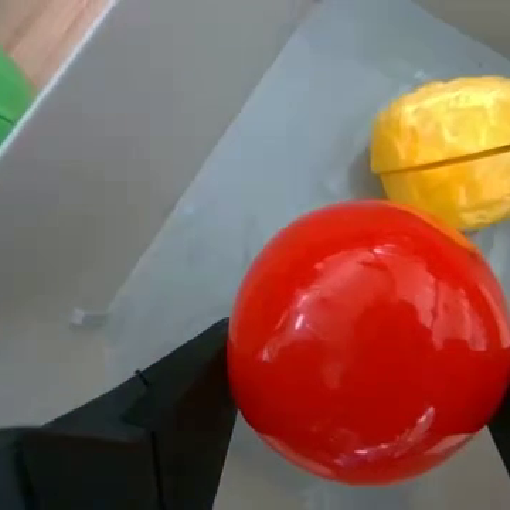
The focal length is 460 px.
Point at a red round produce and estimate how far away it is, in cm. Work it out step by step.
Pixel: (369, 340)
Endpoints: (242, 281), (496, 408)
Apparent size = √((496 − 242)² + (408 − 281)²) = 284 px
True size ≈ 5.1 cm
Distance = focal length × true size / apparent size = 460 × 5.1 / 284 = 8.3 cm
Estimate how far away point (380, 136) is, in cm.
14.1
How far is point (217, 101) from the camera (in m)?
0.152
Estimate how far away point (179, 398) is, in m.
0.066
